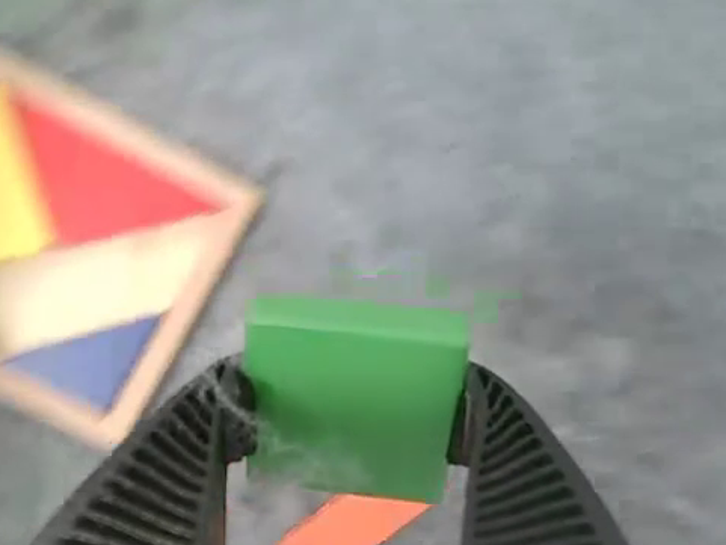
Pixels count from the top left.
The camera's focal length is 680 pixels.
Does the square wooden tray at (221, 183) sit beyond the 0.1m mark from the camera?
Yes
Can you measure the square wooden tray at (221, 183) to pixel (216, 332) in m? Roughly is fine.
Around 0.06m
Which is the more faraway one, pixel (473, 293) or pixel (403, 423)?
Pixel (473, 293)
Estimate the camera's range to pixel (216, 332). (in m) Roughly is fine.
Around 0.29m
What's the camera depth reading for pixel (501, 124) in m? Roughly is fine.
Around 0.31m
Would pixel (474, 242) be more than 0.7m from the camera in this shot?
No
